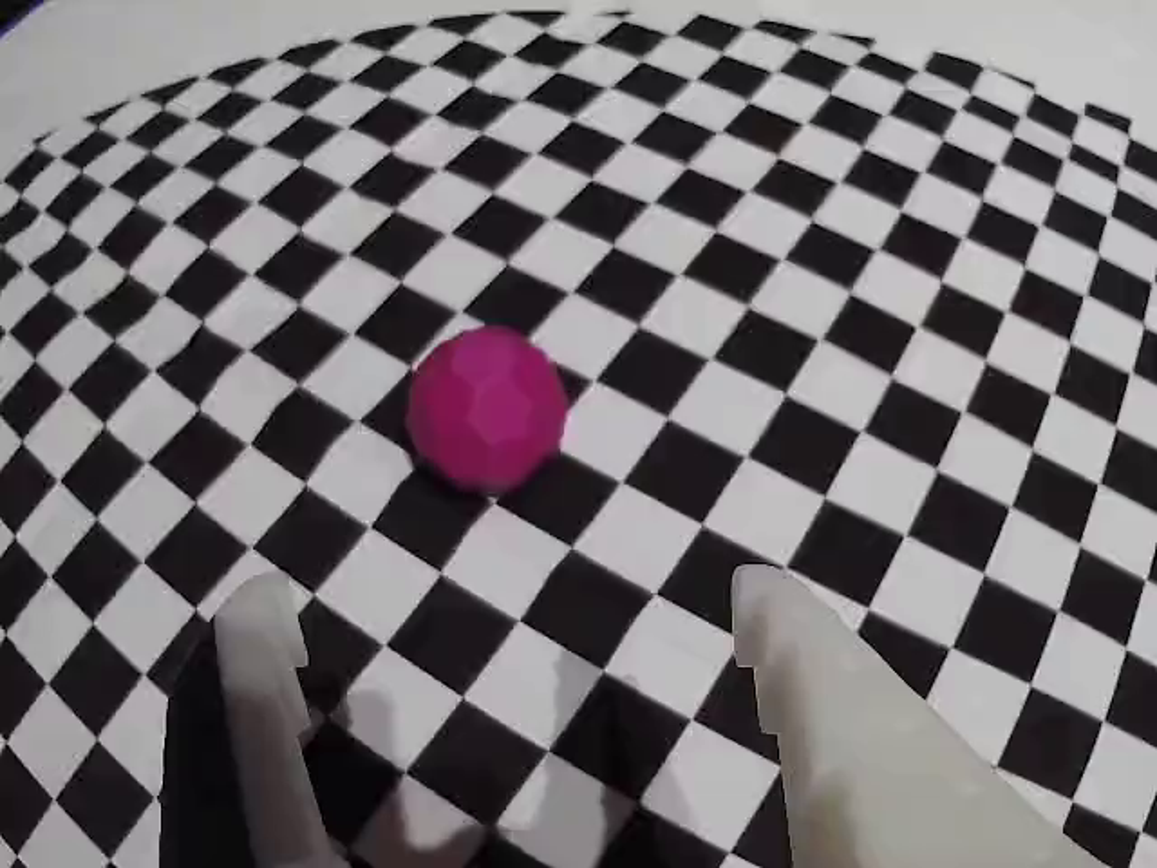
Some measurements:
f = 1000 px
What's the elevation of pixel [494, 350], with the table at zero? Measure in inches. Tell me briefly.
Its height is 1.2 in.
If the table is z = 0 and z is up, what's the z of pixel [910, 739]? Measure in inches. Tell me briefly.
It's 4.2 in up.
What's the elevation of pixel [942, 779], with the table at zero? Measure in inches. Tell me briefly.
Its height is 4.4 in.
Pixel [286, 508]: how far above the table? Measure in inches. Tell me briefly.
It's 0.0 in up.
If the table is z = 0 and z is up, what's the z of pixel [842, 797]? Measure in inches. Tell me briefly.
Its height is 4.3 in.
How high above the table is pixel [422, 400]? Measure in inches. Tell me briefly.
It's 1.0 in up.
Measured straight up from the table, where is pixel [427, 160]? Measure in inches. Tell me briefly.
Its height is 0.0 in.
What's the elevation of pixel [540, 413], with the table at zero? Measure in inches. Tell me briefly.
It's 1.0 in up.
